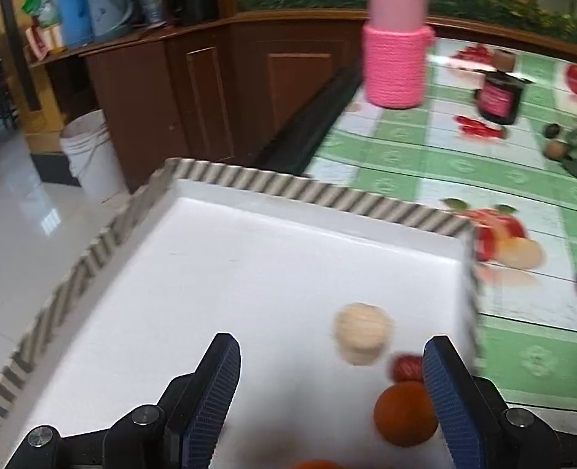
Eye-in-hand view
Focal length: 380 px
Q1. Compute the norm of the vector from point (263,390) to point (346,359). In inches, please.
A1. 1.9 in

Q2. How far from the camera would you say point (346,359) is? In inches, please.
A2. 7.7 in

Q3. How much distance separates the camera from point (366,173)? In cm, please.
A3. 34.0 cm

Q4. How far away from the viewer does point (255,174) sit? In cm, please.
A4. 26.5 cm

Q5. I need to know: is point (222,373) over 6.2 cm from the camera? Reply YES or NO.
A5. YES

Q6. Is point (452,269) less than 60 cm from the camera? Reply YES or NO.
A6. YES

